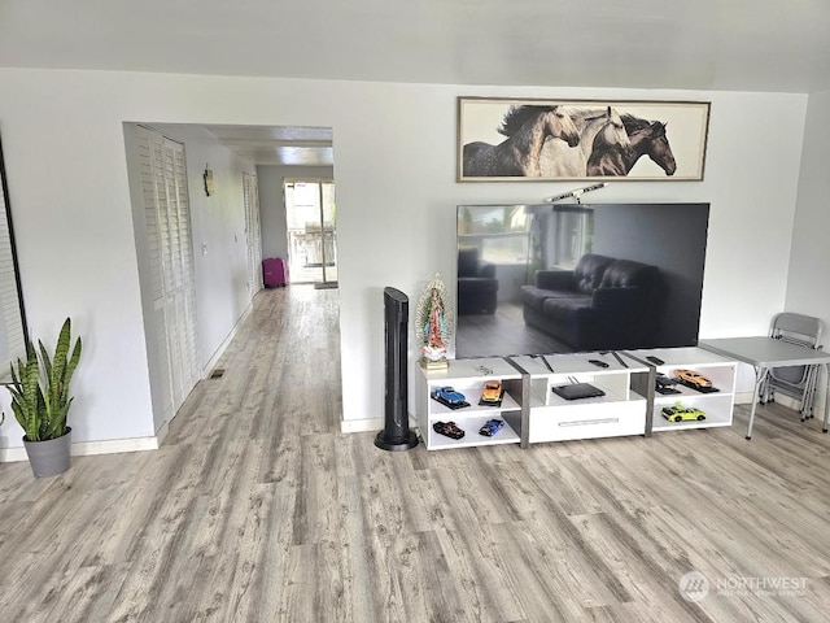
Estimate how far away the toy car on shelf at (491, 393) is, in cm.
324.2
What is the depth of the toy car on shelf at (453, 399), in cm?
324.4
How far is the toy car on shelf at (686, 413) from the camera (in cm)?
343.9
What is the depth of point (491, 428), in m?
3.260
